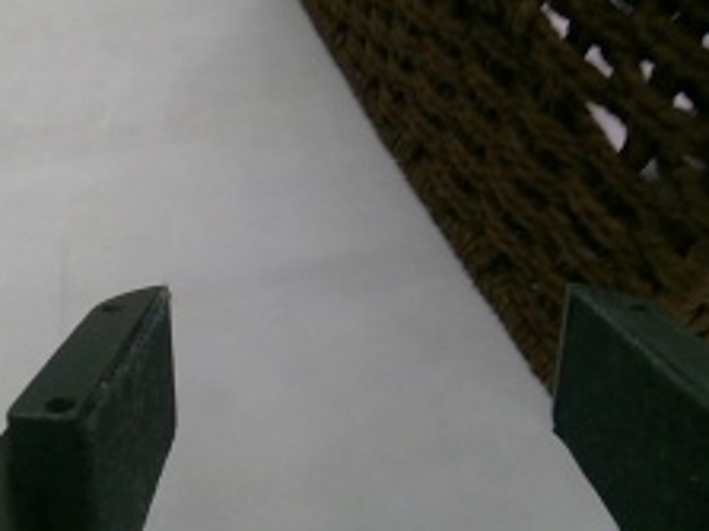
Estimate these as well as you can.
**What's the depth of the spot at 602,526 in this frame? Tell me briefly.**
16.8 cm from the camera.

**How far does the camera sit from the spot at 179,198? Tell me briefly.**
Maybe 22.7 cm.

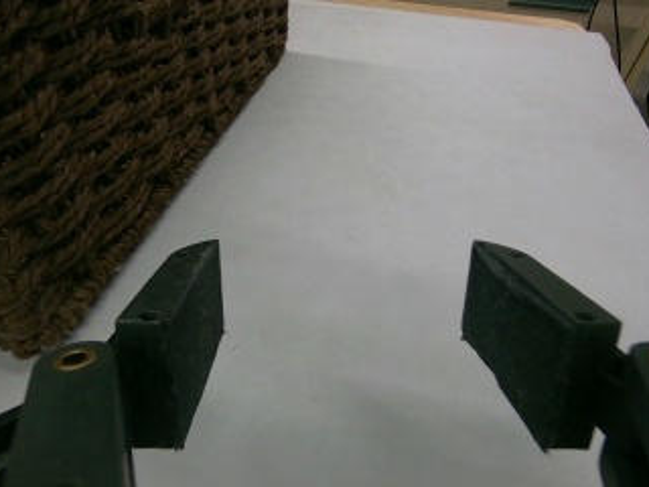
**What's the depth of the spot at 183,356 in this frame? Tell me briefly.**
7.3 cm from the camera.

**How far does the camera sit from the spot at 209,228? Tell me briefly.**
Maybe 18.4 cm.

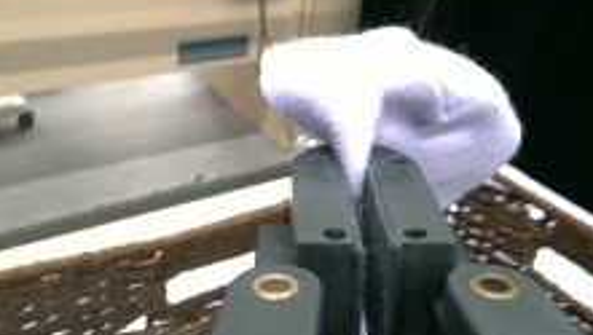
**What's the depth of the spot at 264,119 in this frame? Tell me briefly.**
196.7 cm from the camera.

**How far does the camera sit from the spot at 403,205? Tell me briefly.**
Maybe 8.7 cm.

